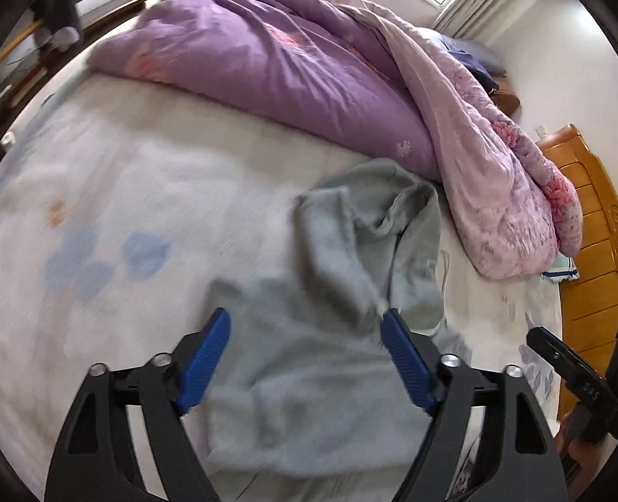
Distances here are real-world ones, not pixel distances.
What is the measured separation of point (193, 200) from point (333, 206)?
196mm

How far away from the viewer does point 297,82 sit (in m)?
0.333

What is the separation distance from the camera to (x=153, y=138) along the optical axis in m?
0.281

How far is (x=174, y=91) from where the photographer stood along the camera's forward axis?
1.030 feet

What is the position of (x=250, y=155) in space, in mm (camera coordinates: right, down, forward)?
(-87, -143, 337)

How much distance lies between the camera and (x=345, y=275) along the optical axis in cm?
31.1

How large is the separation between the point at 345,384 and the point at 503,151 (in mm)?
674

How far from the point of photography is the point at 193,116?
0.317 meters

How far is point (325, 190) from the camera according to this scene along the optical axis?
355mm

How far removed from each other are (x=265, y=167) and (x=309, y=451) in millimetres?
399

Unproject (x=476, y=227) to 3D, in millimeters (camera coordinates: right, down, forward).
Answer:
(375, -50, 453)

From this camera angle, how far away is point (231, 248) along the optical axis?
0.286 m

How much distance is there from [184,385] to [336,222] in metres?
0.304

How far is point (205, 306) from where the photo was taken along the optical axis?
9.92 inches

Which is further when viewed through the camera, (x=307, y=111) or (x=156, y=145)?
(x=307, y=111)

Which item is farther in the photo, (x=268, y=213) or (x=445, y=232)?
(x=445, y=232)

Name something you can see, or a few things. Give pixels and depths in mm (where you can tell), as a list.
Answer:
- orange wooden headboard [585,238]
- pale floral sheet [119,182]: 244 mm

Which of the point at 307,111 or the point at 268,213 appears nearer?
the point at 268,213
